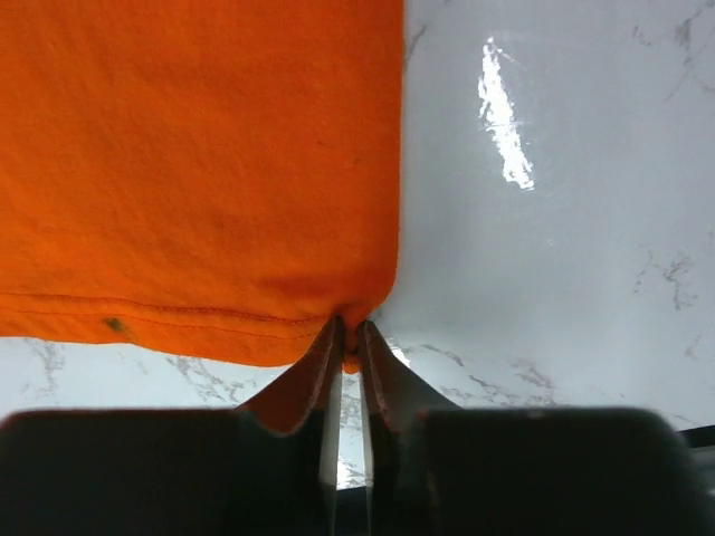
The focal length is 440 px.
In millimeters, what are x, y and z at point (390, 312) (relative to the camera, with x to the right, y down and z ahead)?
(12, 14, 146)

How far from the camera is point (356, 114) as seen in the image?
4.50 inches

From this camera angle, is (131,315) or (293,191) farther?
(131,315)

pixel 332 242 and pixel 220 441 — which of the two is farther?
pixel 332 242

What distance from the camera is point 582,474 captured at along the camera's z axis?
31 millimetres

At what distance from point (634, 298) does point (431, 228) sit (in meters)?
0.067

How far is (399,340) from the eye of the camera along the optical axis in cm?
15.2

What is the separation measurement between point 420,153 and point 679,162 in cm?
6.6

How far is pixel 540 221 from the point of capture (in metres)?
0.124

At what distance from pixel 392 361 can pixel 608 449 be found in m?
0.077

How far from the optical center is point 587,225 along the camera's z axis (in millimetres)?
123

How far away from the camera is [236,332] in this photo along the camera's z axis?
0.154 metres

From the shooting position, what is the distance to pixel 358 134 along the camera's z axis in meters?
0.117

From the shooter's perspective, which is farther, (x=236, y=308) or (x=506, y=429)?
(x=236, y=308)

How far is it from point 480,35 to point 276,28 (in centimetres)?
4.9

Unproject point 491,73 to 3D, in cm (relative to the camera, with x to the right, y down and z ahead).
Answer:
(3.3, -4.8, 10.6)

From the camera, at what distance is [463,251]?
132mm

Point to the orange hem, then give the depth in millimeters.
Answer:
(201,168), 127 millimeters
